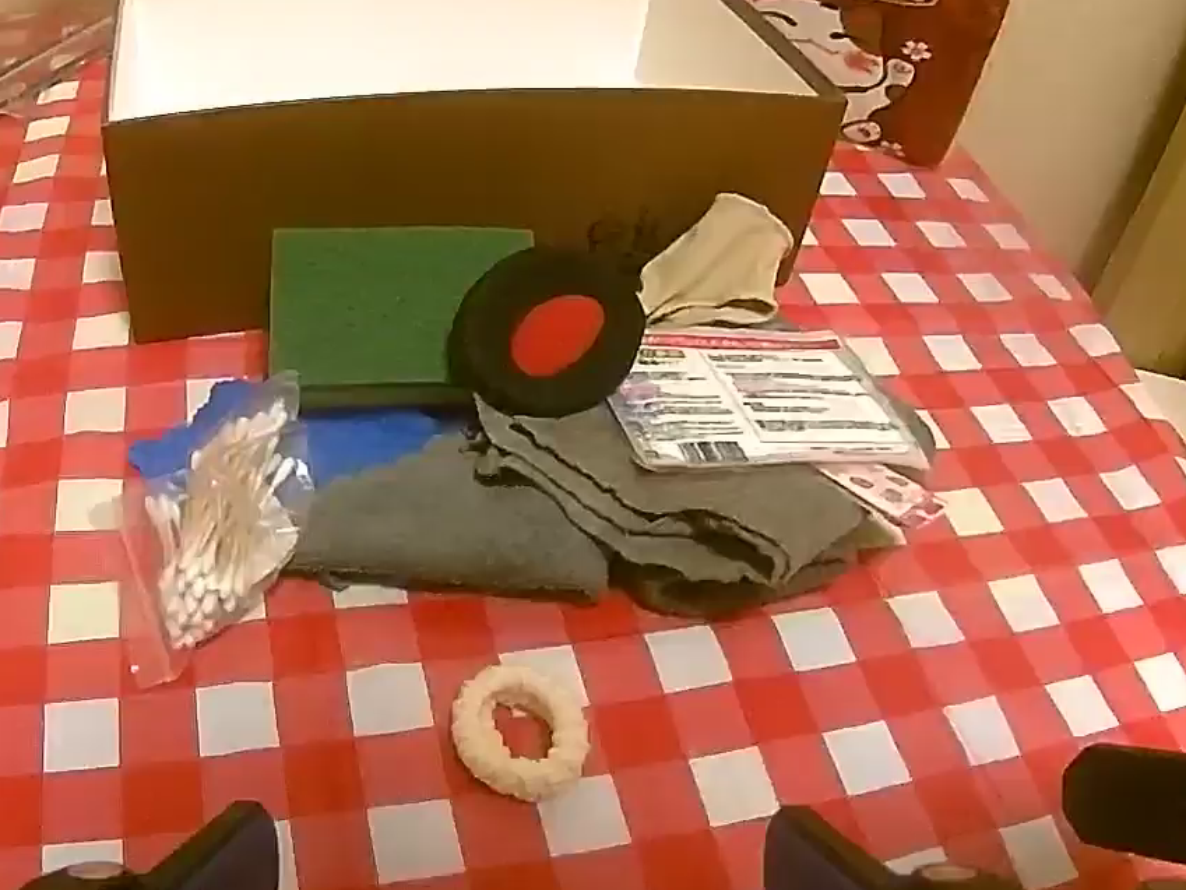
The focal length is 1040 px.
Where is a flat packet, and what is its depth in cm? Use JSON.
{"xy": [764, 394], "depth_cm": 43.3}
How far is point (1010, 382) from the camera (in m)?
0.513
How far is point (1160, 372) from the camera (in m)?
1.127
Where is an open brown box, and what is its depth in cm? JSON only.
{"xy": [471, 143], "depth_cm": 41.7}
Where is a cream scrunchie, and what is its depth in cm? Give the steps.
Position in the image: (520, 732)
Edge pixels: (449, 711), (589, 751)
Span in the image = sqrt((589 - 449)^2 + (751 - 711)^2) = 146 px
Real span ≈ 4.7 cm
Depth = focal length * real span / span in the image = 1040 * 4.7 / 146 = 33.5 cm
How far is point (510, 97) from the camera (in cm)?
40.3
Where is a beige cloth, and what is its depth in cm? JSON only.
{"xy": [722, 254], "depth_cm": 46.7}
